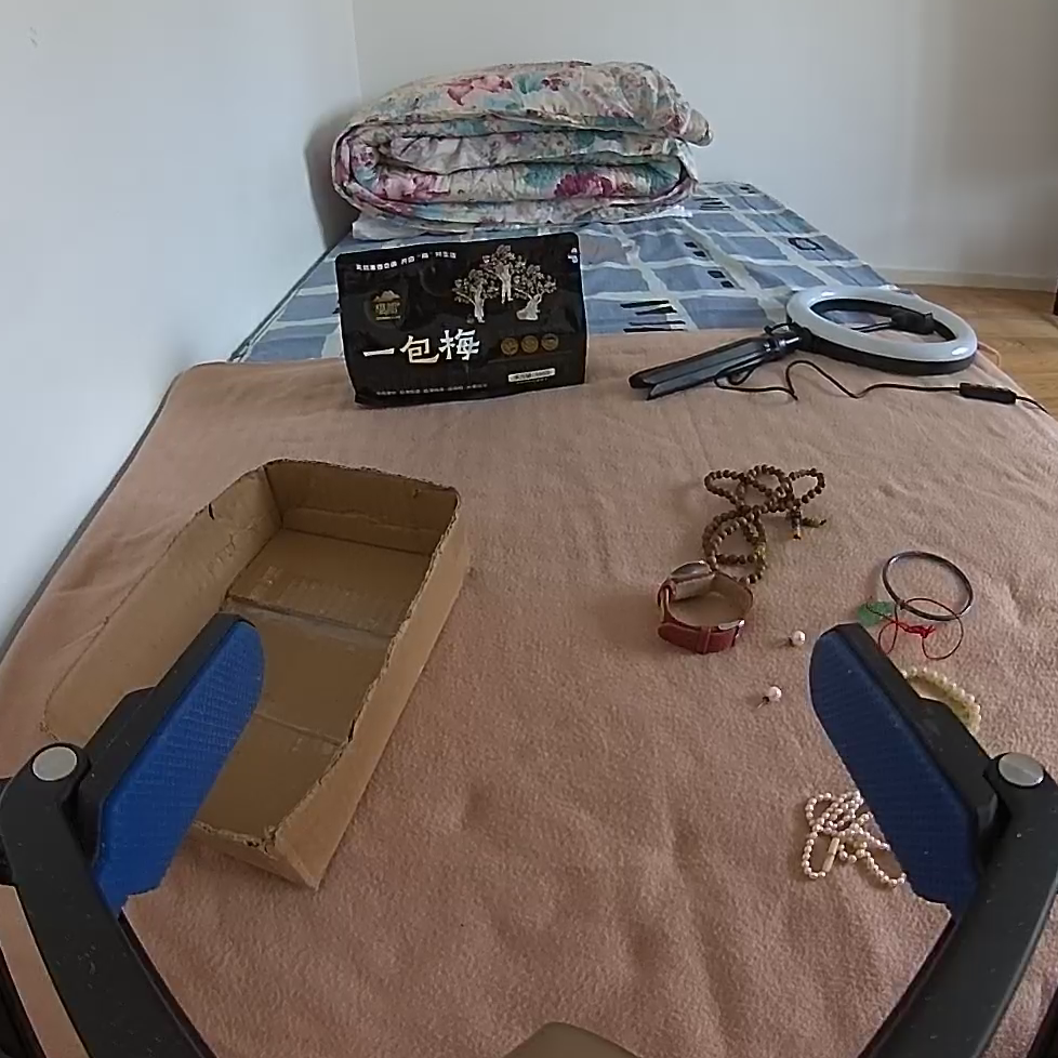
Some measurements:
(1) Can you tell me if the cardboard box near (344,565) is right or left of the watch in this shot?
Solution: left
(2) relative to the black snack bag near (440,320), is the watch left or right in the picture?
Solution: right
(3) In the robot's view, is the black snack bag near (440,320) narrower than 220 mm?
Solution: yes
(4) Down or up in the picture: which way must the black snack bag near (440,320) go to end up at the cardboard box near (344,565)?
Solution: down
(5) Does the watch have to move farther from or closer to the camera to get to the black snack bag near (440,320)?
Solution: farther
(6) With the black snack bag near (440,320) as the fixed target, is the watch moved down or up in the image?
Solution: up
